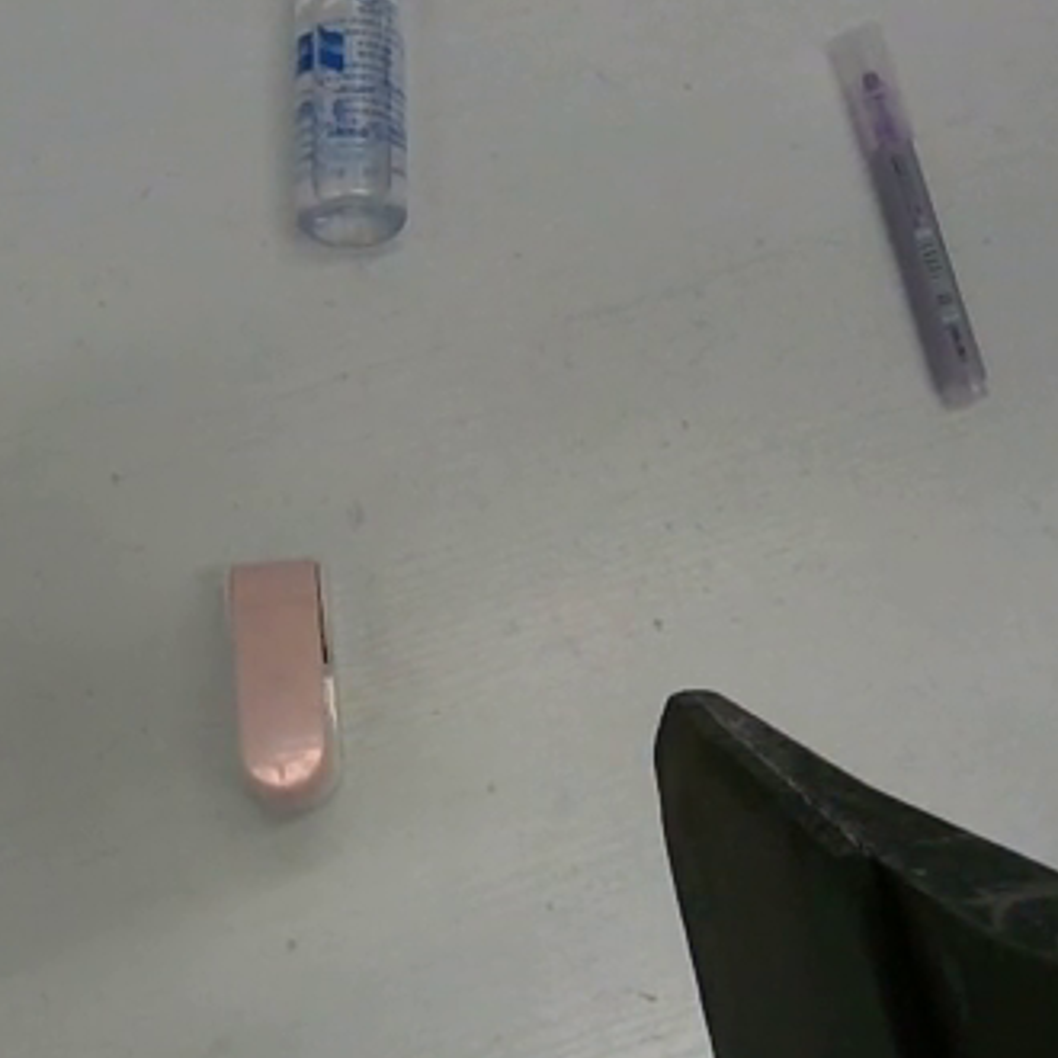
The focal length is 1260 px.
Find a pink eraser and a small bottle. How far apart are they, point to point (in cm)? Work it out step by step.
Pink eraser: at (274, 594), depth ~ 32.1 cm
Small bottle: at (347, 1), depth ~ 36.3 cm
Offset in the image plane ~ 17.2 cm
Depth offset = 36.3 - 32.1 = 4.2 cm
Total distance = sqrt(offset in the image plane**2 + depth offset**2) = sqrt(17.2**2 + 4.2**2) = 17.7 cm
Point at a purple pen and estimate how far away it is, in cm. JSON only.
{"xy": [860, 56], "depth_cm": 38.6}
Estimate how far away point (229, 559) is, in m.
0.35
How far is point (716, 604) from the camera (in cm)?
35.1
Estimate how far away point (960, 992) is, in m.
0.08
